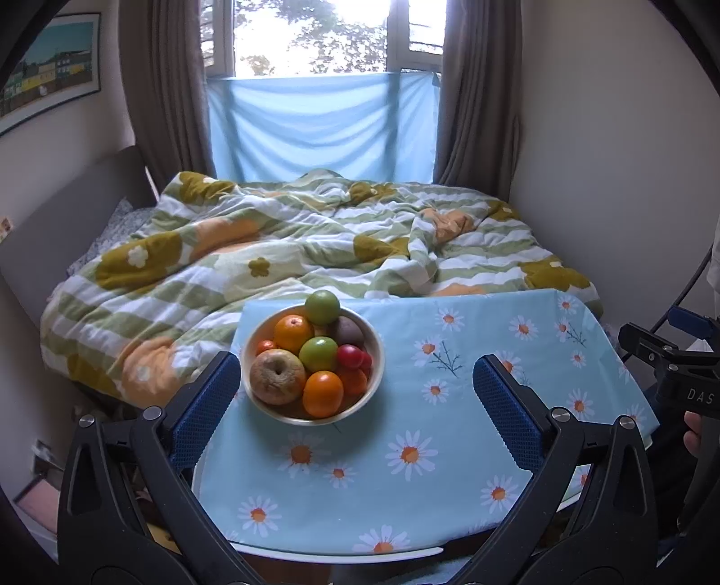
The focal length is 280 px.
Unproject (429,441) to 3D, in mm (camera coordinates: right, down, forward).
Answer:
(91, 210, 297)

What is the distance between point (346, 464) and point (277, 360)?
0.154 metres

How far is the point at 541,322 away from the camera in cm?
44.2

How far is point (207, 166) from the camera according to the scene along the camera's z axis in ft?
4.237

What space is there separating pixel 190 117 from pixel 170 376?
4.151 feet

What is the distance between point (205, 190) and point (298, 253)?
51.2 centimetres

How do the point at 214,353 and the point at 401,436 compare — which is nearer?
the point at 401,436

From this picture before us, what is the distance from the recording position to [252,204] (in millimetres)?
908

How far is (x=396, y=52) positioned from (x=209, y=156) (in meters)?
1.178

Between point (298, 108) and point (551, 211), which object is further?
point (298, 108)

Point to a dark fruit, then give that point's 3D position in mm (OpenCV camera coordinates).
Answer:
[349,331], at (-12, 79, 385)

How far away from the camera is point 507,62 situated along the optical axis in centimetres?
97.6

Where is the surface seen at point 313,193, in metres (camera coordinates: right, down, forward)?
(-0.197, -0.365, 1.192)

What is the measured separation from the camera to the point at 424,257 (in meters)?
0.776

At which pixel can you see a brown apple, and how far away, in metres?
(277, 376), 0.306 metres

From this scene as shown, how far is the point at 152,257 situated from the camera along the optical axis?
722 millimetres

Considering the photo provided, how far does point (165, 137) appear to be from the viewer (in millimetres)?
1078

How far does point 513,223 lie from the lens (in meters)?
1.051

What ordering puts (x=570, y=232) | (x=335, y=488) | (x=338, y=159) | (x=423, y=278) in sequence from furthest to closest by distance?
(x=338, y=159) → (x=570, y=232) → (x=423, y=278) → (x=335, y=488)

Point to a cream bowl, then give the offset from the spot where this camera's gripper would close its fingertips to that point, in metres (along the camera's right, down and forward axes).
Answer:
[376, 380], offset (0.023, 0.099, 0.202)
